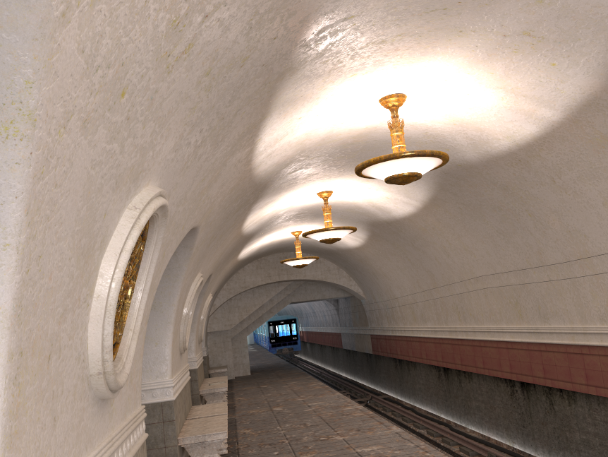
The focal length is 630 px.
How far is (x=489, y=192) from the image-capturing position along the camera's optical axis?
29.6ft

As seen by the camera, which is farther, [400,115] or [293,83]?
[400,115]

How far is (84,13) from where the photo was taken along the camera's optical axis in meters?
1.78

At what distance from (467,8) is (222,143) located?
2.19 m

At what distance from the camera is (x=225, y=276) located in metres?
17.6

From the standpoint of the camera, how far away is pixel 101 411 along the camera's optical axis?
3.50 metres

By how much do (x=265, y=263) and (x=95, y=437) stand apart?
17393 mm

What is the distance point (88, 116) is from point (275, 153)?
16.6ft

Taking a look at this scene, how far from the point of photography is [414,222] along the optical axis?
12253mm

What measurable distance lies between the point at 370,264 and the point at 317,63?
13.0 metres

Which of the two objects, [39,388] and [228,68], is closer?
[39,388]

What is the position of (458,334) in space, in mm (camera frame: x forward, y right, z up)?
(13284, 3303, -2267)

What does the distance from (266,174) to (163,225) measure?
4090 millimetres

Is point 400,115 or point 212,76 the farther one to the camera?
point 400,115

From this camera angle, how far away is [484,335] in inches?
469

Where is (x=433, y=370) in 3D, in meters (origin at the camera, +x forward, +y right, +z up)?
(15.51, 3.24, -3.54)

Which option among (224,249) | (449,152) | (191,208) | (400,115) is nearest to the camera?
(191,208)

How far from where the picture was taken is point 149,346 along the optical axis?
779cm

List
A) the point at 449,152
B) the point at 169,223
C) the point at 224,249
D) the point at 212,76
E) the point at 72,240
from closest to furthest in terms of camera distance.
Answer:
the point at 72,240, the point at 212,76, the point at 169,223, the point at 449,152, the point at 224,249

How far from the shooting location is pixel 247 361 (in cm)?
2258

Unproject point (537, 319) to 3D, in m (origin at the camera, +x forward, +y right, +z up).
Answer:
(9.77, 3.70, -1.44)

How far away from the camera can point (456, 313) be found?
522 inches

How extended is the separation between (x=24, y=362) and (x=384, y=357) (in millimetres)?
18931
